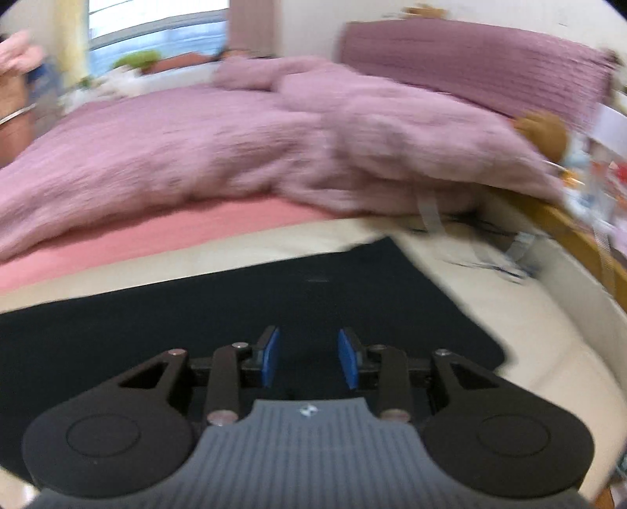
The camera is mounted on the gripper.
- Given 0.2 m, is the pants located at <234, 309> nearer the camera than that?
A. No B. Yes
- A.
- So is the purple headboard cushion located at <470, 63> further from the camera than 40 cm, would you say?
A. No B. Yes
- B.
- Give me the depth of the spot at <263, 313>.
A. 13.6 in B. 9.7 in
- B.
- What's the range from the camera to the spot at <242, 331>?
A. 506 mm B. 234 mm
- B.
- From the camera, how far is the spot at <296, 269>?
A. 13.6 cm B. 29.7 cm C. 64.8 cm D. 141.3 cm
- B.
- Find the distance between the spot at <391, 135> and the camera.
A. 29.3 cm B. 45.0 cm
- A.
